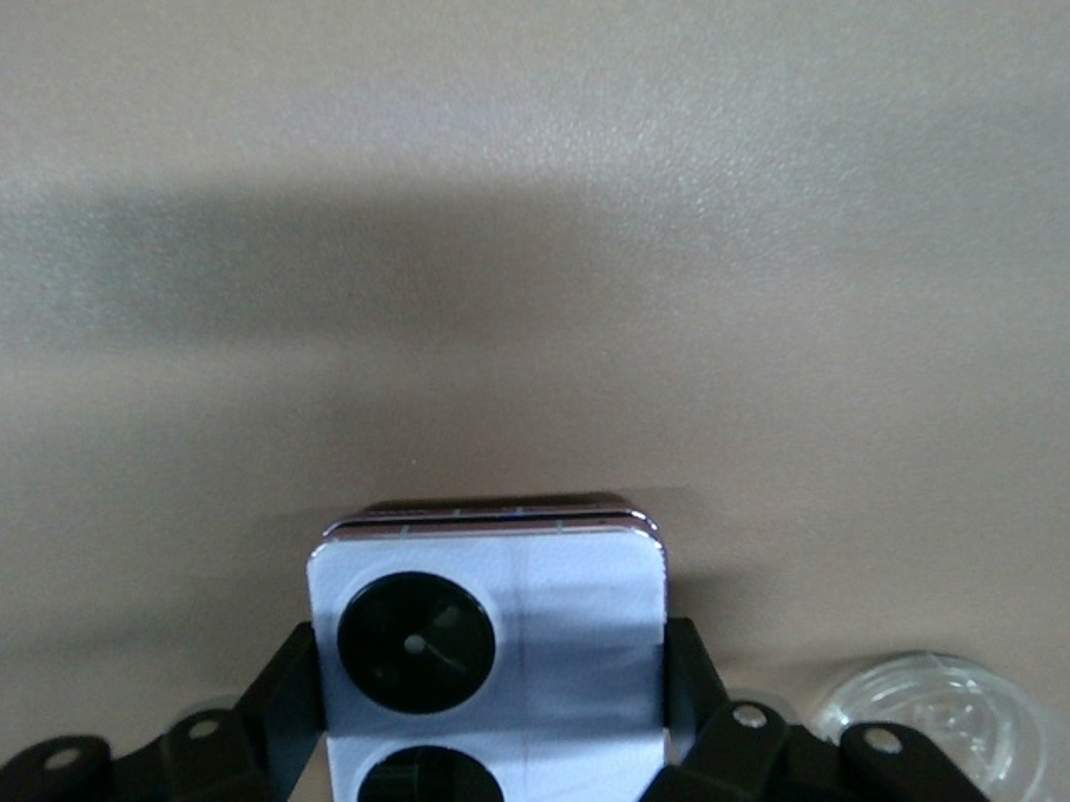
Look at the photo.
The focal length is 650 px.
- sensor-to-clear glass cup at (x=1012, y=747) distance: 15.7 cm.
